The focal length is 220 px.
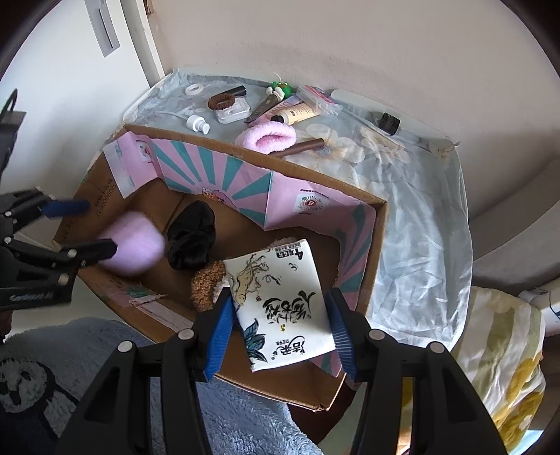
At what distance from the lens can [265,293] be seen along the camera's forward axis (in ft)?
0.344

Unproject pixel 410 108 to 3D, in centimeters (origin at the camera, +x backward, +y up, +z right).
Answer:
(-27.5, 22.2, 22.7)

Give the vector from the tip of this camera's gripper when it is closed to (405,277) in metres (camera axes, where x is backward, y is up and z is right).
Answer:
(-0.097, -0.013, 0.151)

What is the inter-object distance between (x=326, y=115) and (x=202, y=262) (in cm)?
28.5

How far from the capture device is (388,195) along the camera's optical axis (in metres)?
0.249

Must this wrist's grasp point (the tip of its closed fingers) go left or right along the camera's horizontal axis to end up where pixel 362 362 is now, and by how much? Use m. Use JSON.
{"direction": "right", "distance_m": 0.028}

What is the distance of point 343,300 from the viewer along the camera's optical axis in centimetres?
9.8

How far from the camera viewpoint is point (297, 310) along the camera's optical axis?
0.335 feet

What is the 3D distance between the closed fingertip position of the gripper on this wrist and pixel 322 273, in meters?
0.108

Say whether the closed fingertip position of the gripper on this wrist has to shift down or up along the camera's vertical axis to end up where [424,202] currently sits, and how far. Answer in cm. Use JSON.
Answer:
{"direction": "up", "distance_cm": 8.4}

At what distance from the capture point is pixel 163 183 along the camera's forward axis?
0.901 feet

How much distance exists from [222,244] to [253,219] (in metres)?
0.047

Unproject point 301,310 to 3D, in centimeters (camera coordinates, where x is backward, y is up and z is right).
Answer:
(-10.2, -3.7, 1.1)

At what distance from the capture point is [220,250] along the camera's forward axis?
0.241 meters

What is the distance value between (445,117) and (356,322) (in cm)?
36.8

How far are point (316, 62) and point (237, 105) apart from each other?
168 mm

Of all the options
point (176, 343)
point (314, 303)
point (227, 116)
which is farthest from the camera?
point (227, 116)

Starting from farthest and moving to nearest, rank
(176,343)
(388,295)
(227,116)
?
1. (227,116)
2. (388,295)
3. (176,343)

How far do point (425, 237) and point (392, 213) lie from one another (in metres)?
0.059

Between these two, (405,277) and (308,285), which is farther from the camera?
(405,277)

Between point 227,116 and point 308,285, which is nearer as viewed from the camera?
point 308,285

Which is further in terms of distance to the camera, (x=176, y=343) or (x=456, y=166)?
(x=456, y=166)

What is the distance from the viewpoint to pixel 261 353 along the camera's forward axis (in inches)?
3.82

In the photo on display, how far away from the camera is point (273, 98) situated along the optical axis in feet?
1.086

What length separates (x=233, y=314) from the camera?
0.345ft

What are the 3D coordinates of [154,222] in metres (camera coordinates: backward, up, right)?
(-0.255, 0.018, -0.169)

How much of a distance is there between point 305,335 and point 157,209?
10.21 inches
